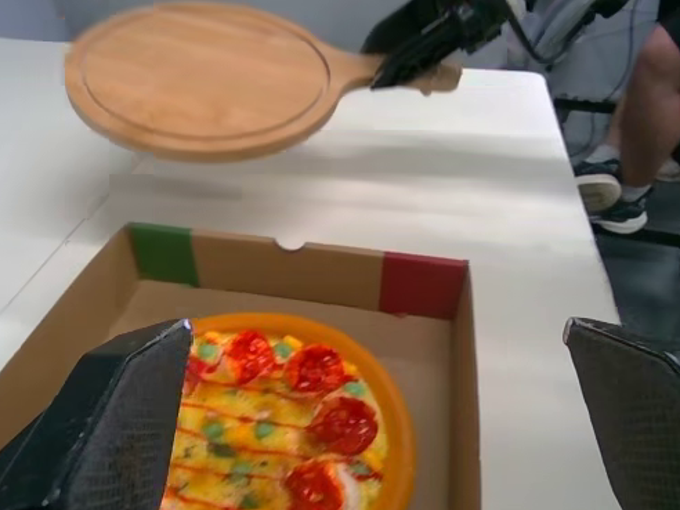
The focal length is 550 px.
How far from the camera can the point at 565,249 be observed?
0.401 m

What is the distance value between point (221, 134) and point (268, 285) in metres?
0.098

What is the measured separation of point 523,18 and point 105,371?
369mm

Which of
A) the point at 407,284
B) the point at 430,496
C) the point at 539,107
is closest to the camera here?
the point at 430,496

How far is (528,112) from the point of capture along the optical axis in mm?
582

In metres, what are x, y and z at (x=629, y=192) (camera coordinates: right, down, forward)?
(0.706, -0.151, 1.340)

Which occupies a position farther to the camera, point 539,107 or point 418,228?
point 539,107

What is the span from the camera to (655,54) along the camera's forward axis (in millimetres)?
1160

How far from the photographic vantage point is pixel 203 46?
405 mm

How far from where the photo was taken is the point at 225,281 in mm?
349

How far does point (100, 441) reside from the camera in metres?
0.062

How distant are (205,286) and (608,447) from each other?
299mm

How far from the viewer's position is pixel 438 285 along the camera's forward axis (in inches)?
12.71

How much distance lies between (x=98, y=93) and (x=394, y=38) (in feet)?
0.708

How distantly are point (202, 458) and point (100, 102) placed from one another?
0.756 ft

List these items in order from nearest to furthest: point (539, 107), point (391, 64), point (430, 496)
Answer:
point (430, 496) < point (391, 64) < point (539, 107)

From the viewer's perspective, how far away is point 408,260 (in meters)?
0.316

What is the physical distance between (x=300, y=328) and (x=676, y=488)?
247mm

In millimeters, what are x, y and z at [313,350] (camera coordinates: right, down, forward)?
(-14, 51, 288)

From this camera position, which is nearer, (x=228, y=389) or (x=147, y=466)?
(x=147, y=466)

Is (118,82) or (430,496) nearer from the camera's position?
(430,496)

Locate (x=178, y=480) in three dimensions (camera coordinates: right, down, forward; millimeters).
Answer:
(-72, 101, 238)

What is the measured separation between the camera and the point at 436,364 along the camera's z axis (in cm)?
31.3
